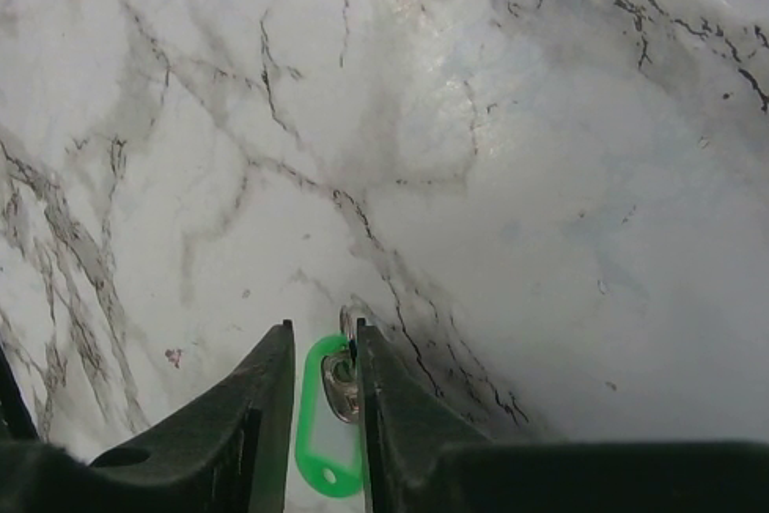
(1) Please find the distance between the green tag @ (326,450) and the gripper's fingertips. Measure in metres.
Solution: Distance is 0.040 metres.
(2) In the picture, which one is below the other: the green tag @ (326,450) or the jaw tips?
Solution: In the picture, the green tag @ (326,450) is below the jaw tips.
